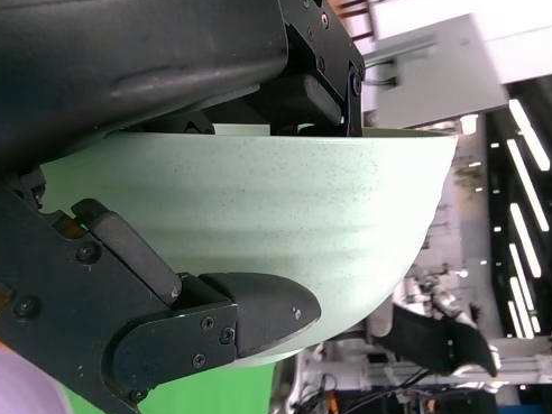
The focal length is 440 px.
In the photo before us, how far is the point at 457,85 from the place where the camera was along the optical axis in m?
1.234

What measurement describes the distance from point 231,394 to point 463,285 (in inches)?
242.97

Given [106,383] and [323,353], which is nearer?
[106,383]

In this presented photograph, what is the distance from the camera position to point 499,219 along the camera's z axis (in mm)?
5913

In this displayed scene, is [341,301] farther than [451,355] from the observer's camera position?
No

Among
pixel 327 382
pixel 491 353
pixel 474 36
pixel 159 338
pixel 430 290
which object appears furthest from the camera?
pixel 327 382

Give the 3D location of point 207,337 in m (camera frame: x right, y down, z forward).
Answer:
(-0.014, 0.026, 0.090)

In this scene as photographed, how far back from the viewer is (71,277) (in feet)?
0.241

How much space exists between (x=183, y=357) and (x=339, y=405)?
9.747 ft

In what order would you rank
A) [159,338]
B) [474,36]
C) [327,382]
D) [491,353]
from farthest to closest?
[327,382] → [491,353] → [474,36] → [159,338]

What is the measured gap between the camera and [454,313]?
2.176 metres

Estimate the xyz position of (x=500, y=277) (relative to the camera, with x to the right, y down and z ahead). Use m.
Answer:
(3.126, 0.984, 5.952)

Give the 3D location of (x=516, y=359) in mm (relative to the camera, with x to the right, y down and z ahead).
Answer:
(1299, 825, 2312)

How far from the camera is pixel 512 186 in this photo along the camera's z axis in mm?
5839

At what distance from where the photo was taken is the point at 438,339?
2.040 meters

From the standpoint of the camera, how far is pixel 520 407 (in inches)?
234.38

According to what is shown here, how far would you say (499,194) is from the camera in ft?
19.364

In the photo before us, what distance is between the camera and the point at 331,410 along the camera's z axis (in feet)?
8.967

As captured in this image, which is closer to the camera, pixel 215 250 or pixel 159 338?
pixel 159 338

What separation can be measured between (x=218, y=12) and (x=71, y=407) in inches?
16.75

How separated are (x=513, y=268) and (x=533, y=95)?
2359 millimetres

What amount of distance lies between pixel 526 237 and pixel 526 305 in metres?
0.946

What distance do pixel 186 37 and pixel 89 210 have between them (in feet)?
0.119
